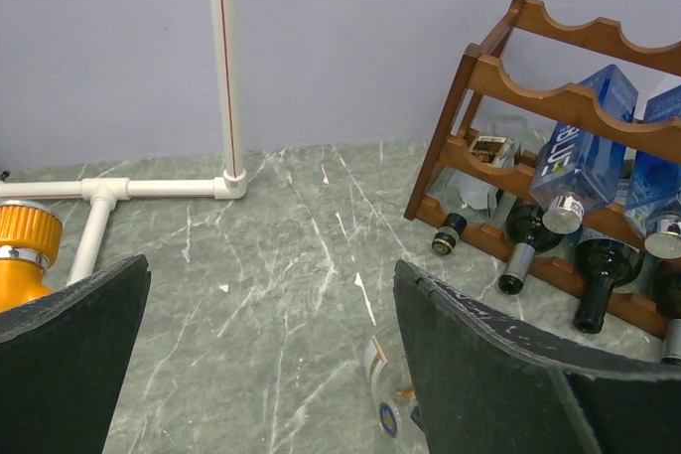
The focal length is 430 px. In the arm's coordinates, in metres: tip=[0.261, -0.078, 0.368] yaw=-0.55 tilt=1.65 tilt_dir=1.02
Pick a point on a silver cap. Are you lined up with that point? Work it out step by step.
Silver cap: pixel (565, 211)
Going straight down, the gripper lands: below the image
Offset right in the image ≈ 0.293 m
Offset up in the image ≈ 0.209 m
Image right, in the arm's axes = (cos(yaw), sin(yaw)) = (cos(-0.55), sin(-0.55)) = (0.853, -0.523)
Image up, in the arm's axes = (-sin(yaw), cos(yaw)) = (0.523, 0.853)
Move = offset right * image right + offset up * image up = 0.293 * (0.853, -0.523) + 0.209 * (0.523, 0.853) = (0.359, 0.025) m
New position = tip + move = (0.261, -0.078) + (0.359, 0.025) = (0.620, -0.053) m
Distance to move = sqrt(0.359^2 + 0.025^2) = 0.360 m
Lined up (within 0.02 m)? 0.360 >= 0.02, so no
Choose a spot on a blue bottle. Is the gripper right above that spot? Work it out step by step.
Blue bottle: pixel (579, 166)
Going straight down, the gripper lands: below the image
Offset right in the image ≈ 0.316 m
Offset up in the image ≈ 0.254 m
Image right, in the arm's axes = (cos(yaw), sin(yaw)) = (cos(-0.55), sin(-0.55)) = (0.853, -0.523)
Image up, in the arm's axes = (-sin(yaw), cos(yaw)) = (0.523, 0.853)
Move = offset right * image right + offset up * image up = 0.316 * (0.853, -0.523) + 0.254 * (0.523, 0.853) = (0.402, 0.051) m
New position = tip + move = (0.261, -0.078) + (0.402, 0.051) = (0.663, -0.027) m
Distance to move = sqrt(0.402^2 + 0.051^2) = 0.405 m
Lined up (within 0.02 m)? 0.405 >= 0.02, so no
